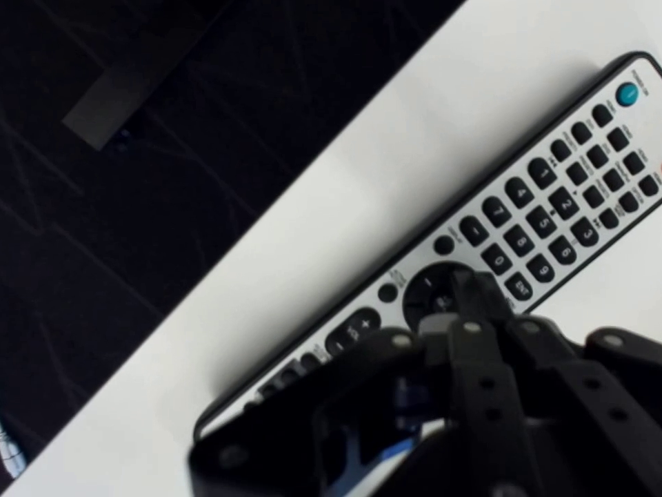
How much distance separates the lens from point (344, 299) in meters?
0.175

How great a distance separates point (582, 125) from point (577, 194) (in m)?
0.023

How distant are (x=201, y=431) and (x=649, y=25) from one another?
0.215m

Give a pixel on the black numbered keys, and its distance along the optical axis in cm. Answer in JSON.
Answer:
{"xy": [541, 222], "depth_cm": 16.8}

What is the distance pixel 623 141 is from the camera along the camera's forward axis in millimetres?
163

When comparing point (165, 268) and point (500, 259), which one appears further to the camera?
point (165, 268)

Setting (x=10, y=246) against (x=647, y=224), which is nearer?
(x=647, y=224)

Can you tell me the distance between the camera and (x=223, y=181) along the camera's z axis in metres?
0.851

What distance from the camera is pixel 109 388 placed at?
0.193 meters

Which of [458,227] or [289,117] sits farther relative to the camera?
[289,117]

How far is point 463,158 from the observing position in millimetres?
181

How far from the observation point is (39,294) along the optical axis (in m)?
0.898

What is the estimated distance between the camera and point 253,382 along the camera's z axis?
17.8cm

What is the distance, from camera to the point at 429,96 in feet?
0.579

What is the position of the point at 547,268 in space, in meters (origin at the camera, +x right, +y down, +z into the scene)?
(0.076, 0.007, 0.171)

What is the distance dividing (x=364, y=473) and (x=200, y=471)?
42mm

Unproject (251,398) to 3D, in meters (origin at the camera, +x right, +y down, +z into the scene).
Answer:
(-0.027, 0.052, 0.178)
